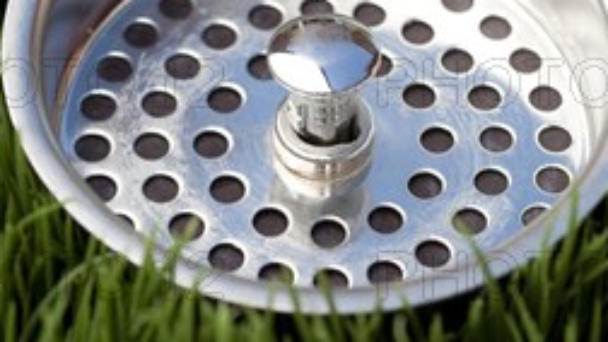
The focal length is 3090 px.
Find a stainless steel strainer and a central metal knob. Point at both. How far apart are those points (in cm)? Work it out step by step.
Stainless steel strainer: pixel (326, 56), depth ≈ 37.4 cm
Central metal knob: pixel (324, 97), depth ≈ 37.4 cm
Difference across the image ≈ 0.5 cm
Depth difference = 37.4 − 37.4 = 0.0 cm
Total distance = √(difference across the image² + depth difference²) = √(0.5² + 0.0²) = 0.5 cm
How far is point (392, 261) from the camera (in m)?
0.38
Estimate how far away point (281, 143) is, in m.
0.39
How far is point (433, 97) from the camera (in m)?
0.40
